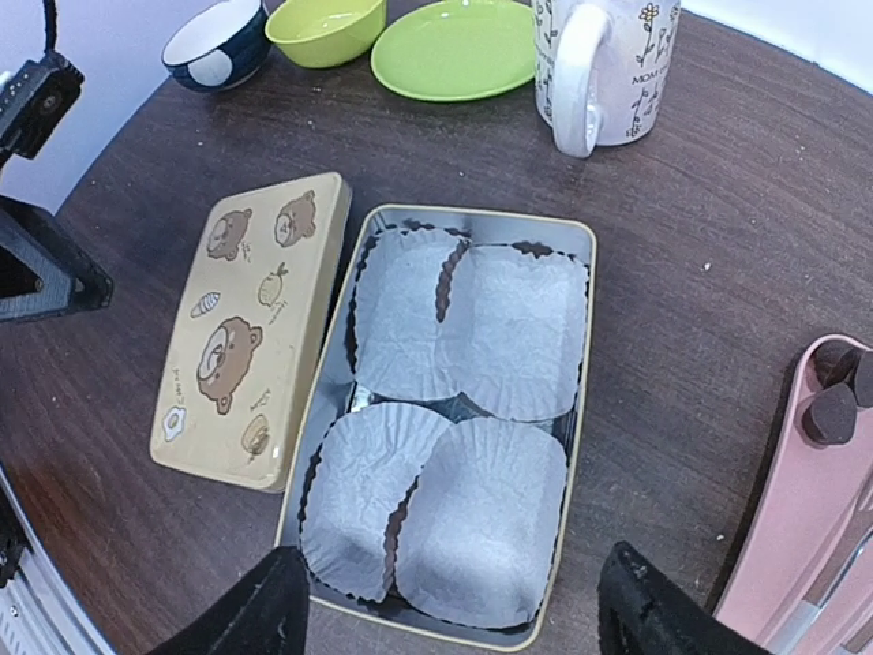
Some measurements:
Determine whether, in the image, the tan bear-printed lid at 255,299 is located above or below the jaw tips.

The tan bear-printed lid at 255,299 appears above the jaw tips in the image.

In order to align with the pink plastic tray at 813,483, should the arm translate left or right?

It's right for the pink plastic tray at 813,483.

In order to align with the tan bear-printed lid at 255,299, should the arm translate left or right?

It's left for the tan bear-printed lid at 255,299.

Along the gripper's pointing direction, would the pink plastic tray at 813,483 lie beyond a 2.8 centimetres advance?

yes

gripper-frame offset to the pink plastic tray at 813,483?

Shift 19.5 centimetres to the right, 6.4 centimetres down and 7.0 centimetres forward.

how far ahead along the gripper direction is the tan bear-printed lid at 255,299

18.5 centimetres from the fingertips.

